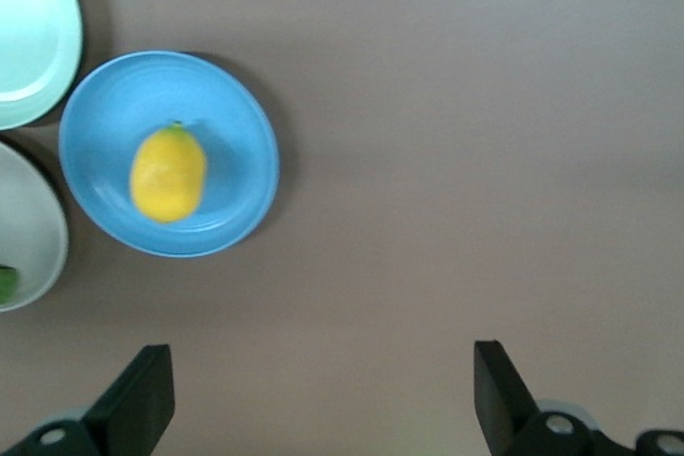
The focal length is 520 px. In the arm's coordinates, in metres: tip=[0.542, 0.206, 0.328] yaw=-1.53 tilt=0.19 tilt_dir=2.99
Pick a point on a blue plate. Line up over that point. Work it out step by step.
Blue plate: pixel (232, 127)
Going straight down, the gripper lands at: (355, 120)
Error right in the image ≈ -0.112 m
Error up in the image ≈ -0.003 m
Image right, in the arm's axes = (cos(yaw), sin(yaw)) = (cos(-1.53), sin(-1.53)) = (0.041, -0.999)
Image up, in the arm's axes = (-sin(yaw), cos(yaw)) = (0.999, 0.041)
Move = error right · image right + error up · image up = -0.112 · (0.041, -0.999) + (-0.003) · (0.999, 0.041) = (-0.008, 0.112) m
New position = tip + move = (0.542, 0.206) + (-0.008, 0.112) = (0.534, 0.318) m
Distance to move = √((-0.008)² + 0.112²) = 0.112 m
Already lined up (within 0.02 m)? 0.112 ≥ 0.02, so no
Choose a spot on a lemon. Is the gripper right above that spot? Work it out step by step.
Lemon: pixel (170, 174)
Going straight down, the gripper lands at: (355, 120)
Error right in the image ≈ -0.154 m
Error up in the image ≈ -0.031 m
Image right, in the arm's axes = (cos(yaw), sin(yaw)) = (cos(-1.53), sin(-1.53)) = (0.041, -0.999)
Image up, in the arm's axes = (-sin(yaw), cos(yaw)) = (0.999, 0.041)
Move = error right · image right + error up · image up = -0.154 · (0.041, -0.999) + (-0.031) · (0.999, 0.041) = (-0.037, 0.153) m
New position = tip + move = (0.542, 0.206) + (-0.037, 0.153) = (0.505, 0.359) m
Distance to move = √((-0.037)² + 0.153²) = 0.157 m
Lined up (within 0.02 m)? 0.157 ≥ 0.02, so no
